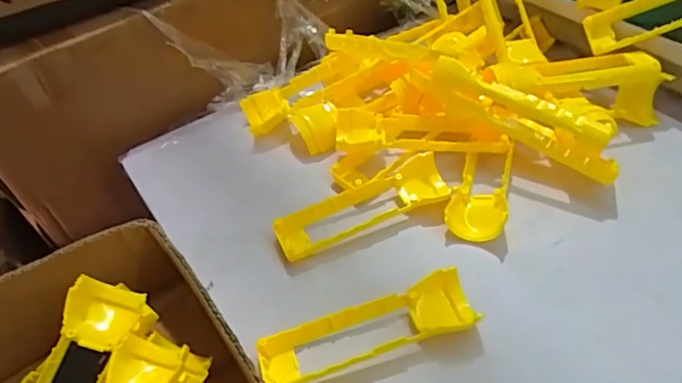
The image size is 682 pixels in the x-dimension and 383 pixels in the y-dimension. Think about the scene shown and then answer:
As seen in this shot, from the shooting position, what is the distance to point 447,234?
0.459 meters

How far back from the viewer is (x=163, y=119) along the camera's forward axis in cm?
58.7

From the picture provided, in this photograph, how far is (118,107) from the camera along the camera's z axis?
1.854 ft

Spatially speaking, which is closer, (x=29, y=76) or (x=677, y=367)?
(x=677, y=367)

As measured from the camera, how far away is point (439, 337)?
389mm

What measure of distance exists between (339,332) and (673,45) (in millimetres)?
426

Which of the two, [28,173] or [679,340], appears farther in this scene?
[28,173]

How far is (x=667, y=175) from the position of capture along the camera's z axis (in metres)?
0.482

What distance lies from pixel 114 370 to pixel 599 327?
0.356 m

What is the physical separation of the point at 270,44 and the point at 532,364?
437 millimetres

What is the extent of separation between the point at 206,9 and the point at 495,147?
33.4cm

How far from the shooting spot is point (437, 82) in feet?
1.607

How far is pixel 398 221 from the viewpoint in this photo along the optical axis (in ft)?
1.552

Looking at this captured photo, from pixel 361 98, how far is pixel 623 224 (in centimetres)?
29.3

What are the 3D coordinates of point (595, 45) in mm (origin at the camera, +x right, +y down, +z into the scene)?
(261, -149, 534)

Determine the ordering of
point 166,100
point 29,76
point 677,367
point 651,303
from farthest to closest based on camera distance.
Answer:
point 166,100 > point 29,76 > point 651,303 > point 677,367

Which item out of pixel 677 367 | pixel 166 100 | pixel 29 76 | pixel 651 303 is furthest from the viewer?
pixel 166 100

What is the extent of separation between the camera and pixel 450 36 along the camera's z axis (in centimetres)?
59.7

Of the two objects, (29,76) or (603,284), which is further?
(29,76)

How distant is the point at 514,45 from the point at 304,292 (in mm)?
337

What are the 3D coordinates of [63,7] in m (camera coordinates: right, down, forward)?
(-0.260, -0.172, 0.511)

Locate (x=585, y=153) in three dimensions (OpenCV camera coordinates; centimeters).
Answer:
(21.8, -3.3, 46.2)

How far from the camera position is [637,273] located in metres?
0.422
